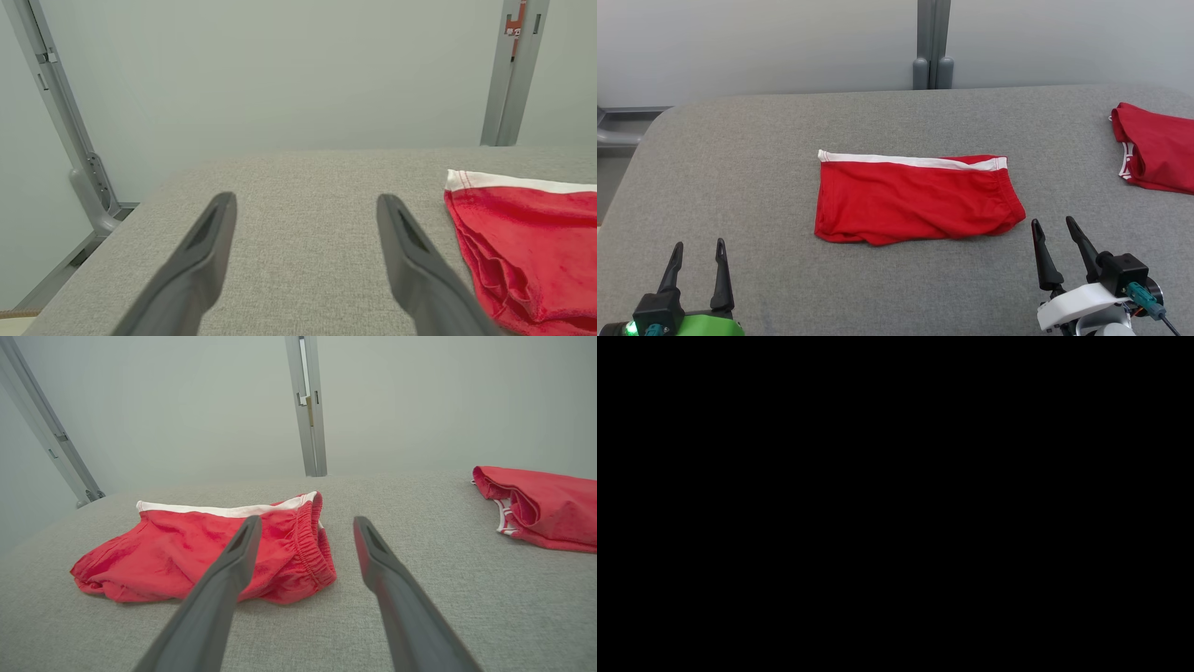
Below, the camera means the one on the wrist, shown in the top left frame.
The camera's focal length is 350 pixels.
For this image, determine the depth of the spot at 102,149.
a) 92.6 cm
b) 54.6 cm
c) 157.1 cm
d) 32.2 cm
a
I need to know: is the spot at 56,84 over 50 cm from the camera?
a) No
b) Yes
b
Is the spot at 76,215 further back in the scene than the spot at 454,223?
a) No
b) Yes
b
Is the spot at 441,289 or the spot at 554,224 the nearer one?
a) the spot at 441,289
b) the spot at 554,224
a
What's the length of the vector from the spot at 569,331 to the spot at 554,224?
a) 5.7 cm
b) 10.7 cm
b
